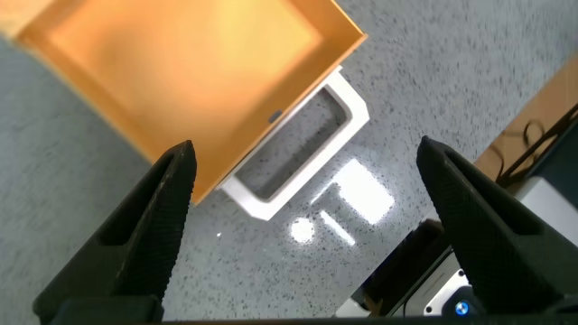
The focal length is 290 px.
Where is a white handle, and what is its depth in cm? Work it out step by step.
Pixel: (262, 208)
Edge pixels: (240, 205), (354, 91)
Size in pixels = √((354 − 240)² + (205 − 91)²) = 161 px
Real size ≈ 14.9 cm
Depth = focal length × real size / size in pixels = 290 × 14.9 / 161 = 26.8 cm
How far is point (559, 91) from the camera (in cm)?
34.4
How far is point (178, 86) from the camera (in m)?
0.27
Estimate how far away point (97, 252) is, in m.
0.07
